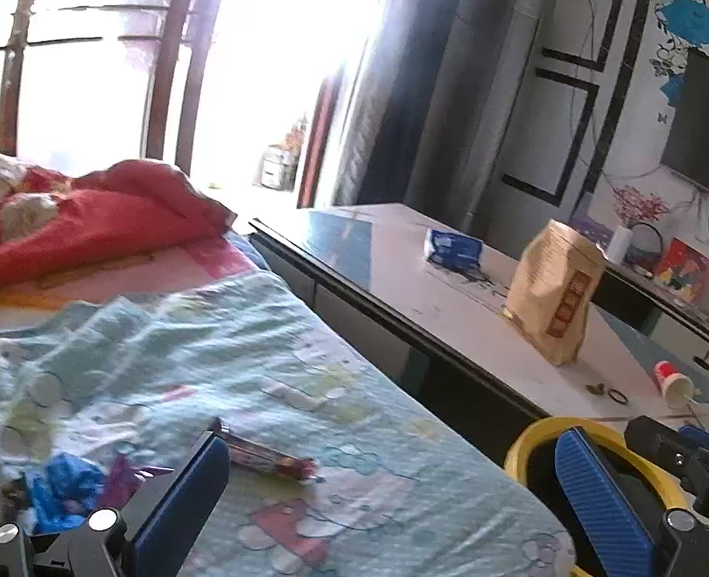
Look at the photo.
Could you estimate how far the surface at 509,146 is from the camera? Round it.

7 feet

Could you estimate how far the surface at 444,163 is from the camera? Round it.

7 feet

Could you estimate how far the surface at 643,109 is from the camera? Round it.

5 feet

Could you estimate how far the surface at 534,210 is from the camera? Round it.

7 feet

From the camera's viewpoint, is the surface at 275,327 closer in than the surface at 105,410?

no

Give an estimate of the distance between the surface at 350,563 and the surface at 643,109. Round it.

8 feet

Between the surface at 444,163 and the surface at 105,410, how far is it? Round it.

7 feet

